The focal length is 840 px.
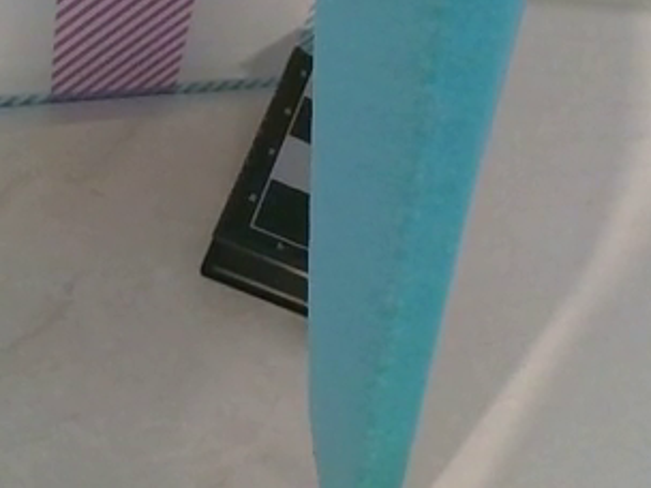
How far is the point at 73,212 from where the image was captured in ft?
1.682

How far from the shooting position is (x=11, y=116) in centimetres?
54.9

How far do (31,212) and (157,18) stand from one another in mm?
152

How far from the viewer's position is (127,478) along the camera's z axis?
434mm

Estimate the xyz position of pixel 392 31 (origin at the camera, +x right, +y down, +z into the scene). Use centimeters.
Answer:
(0.4, -1.1, 4.4)

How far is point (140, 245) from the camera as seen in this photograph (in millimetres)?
515

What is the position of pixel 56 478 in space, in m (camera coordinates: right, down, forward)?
(-0.135, 0.118, 0.423)

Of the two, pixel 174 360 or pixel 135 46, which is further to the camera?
pixel 135 46

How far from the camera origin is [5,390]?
0.440 metres

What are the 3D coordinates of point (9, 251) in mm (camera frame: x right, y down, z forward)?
(-181, 4, 486)

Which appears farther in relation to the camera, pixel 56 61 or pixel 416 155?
pixel 56 61

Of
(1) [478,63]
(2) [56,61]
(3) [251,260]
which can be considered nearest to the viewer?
(1) [478,63]

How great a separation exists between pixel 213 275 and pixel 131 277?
4.8cm

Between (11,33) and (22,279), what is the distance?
154 mm

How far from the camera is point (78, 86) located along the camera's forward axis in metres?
0.575

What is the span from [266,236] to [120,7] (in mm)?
176

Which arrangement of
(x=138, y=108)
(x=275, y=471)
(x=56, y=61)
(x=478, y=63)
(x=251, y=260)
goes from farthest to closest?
(x=138, y=108)
(x=56, y=61)
(x=251, y=260)
(x=275, y=471)
(x=478, y=63)

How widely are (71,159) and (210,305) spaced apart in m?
0.131

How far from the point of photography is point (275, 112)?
554 millimetres

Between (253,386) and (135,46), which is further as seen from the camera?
(135,46)

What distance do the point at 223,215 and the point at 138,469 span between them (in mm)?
151

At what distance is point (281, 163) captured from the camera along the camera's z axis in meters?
0.532

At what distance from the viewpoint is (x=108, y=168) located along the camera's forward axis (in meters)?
0.540
